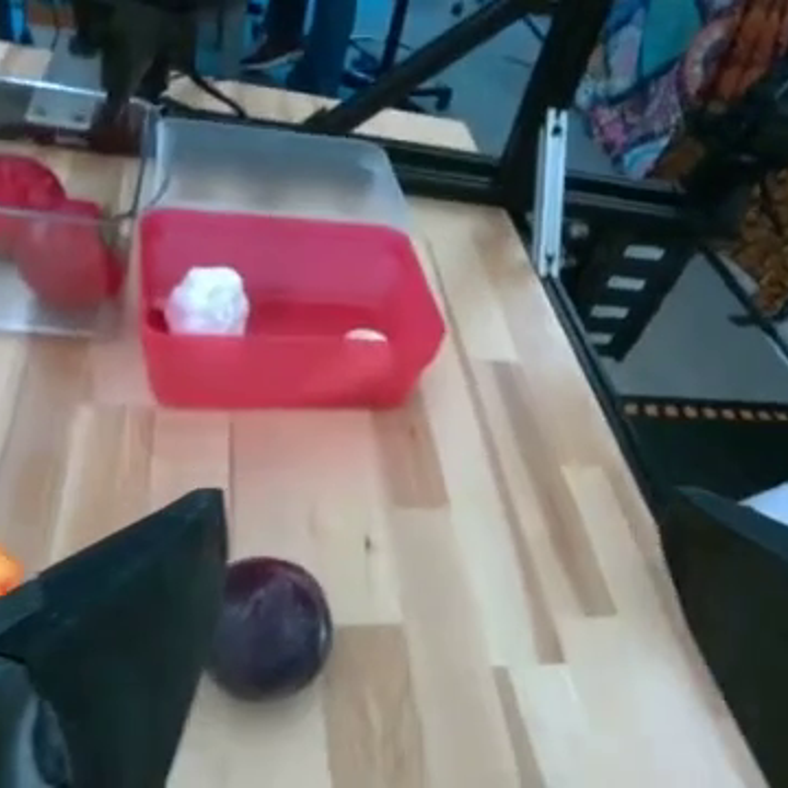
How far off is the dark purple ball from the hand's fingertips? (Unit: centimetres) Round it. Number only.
22
